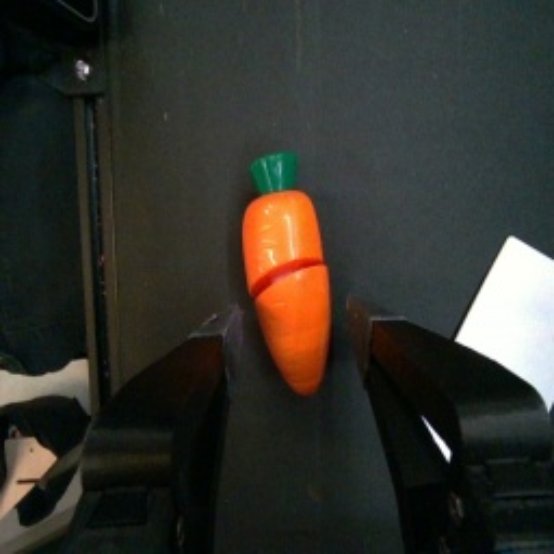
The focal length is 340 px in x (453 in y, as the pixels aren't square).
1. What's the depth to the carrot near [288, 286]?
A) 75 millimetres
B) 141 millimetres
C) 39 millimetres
B
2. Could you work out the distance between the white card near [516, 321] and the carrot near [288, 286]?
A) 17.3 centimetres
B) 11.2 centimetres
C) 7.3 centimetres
B
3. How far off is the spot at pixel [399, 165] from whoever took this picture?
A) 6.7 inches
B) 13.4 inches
A
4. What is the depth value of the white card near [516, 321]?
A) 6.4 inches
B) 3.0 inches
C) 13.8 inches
A
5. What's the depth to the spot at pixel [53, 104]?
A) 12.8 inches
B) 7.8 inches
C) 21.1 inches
B
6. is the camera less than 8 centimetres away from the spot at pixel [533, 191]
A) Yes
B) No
B
